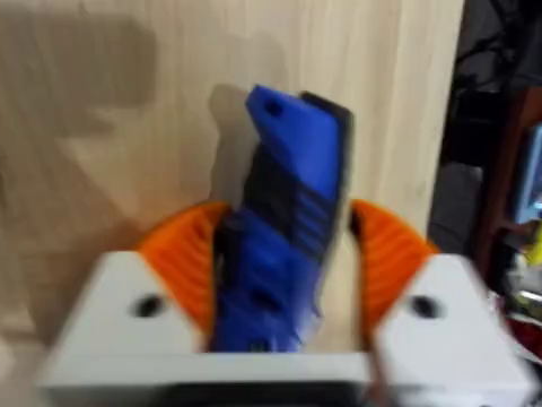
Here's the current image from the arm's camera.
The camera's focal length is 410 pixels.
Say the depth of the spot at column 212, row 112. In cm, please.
18.4 centimeters
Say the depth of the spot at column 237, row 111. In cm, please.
19.4 centimeters
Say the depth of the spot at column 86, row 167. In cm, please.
15.4 centimeters
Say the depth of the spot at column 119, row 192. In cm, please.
16.6 centimeters
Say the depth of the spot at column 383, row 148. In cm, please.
29.4 centimeters
